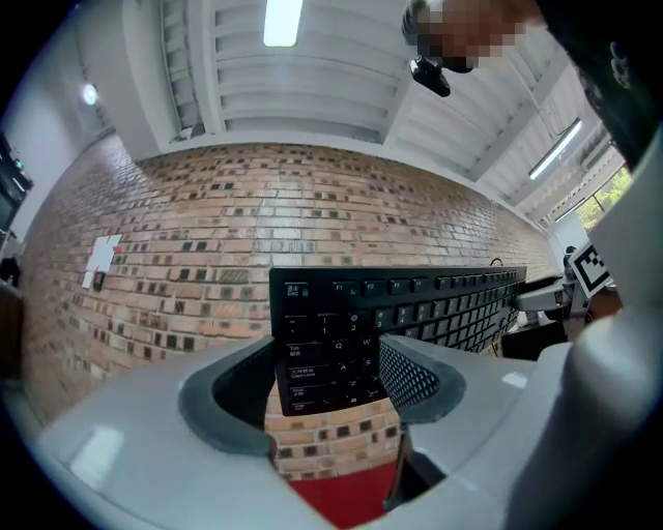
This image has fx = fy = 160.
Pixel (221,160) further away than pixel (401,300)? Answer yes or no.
yes

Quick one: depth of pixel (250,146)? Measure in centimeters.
85.5

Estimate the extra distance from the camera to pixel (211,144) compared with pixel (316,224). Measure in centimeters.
15.8

